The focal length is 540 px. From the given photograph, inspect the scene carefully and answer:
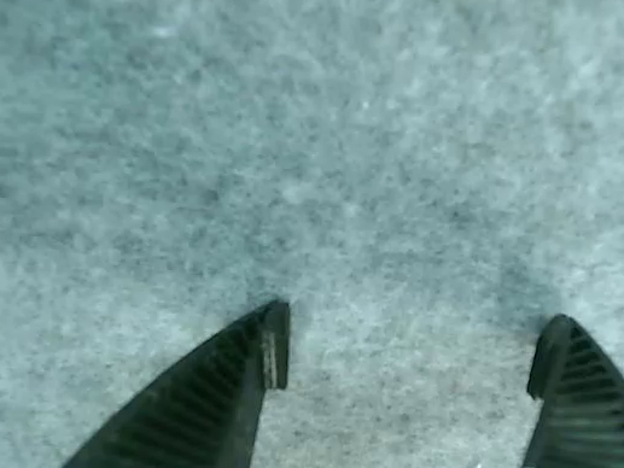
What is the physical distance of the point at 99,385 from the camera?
0.128 meters

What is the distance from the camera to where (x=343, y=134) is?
10.0 cm

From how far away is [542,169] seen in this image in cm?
10.1

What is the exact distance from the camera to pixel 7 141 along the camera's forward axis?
0.103 meters

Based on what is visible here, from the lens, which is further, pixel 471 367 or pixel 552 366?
pixel 471 367

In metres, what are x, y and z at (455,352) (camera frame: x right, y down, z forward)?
(0.032, 0.026, 0.120)

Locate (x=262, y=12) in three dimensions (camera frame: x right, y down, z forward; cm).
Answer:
(-0.8, -3.7, 9.1)

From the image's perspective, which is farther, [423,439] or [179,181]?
[423,439]

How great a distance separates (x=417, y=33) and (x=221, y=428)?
0.239 feet

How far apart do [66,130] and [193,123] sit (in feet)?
0.077

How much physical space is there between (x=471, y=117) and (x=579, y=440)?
56mm

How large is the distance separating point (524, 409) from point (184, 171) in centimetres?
9.3

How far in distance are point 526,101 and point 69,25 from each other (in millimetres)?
81

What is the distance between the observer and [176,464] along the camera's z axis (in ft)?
0.267

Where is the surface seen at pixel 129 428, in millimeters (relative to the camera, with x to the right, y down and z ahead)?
(-28, 30, 87)

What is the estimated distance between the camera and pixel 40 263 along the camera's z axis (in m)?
0.114

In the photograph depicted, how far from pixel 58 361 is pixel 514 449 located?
10.8cm

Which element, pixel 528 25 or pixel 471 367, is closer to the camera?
pixel 528 25

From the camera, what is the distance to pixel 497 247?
108 mm

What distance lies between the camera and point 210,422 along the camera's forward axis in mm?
89

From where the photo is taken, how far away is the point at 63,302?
118mm
